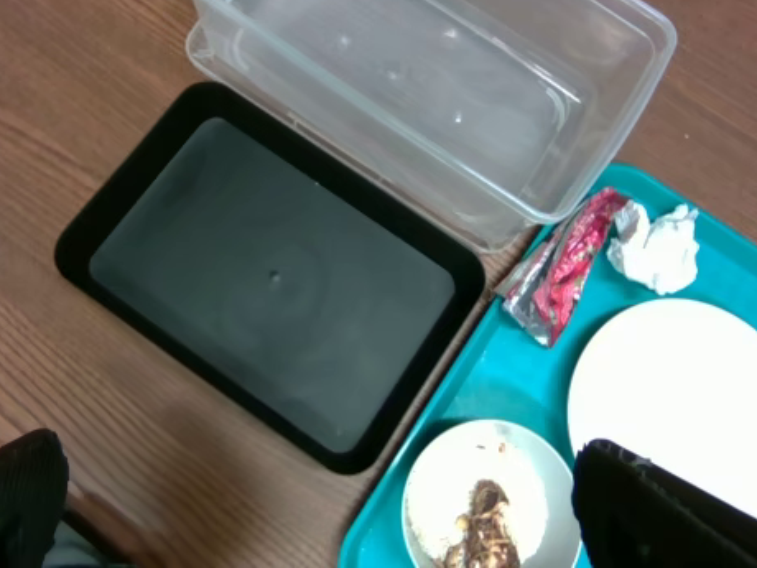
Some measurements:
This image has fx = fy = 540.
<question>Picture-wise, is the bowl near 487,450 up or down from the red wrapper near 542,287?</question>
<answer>down</answer>
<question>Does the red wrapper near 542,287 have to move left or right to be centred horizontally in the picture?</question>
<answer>left</answer>
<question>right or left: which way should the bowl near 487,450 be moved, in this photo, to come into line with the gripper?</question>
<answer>left</answer>
